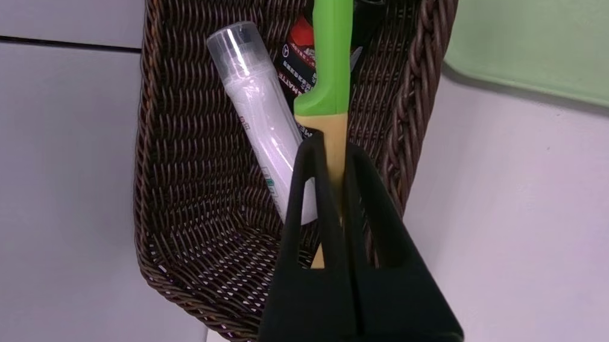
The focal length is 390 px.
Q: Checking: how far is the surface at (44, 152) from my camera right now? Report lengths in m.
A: 0.241 m
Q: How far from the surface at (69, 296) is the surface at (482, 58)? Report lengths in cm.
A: 33.8 cm
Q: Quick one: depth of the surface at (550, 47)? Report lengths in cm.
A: 22.7 cm
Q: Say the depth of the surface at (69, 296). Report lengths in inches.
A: 11.5 in
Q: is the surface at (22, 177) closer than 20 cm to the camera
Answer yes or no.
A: no
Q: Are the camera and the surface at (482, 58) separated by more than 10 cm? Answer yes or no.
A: yes
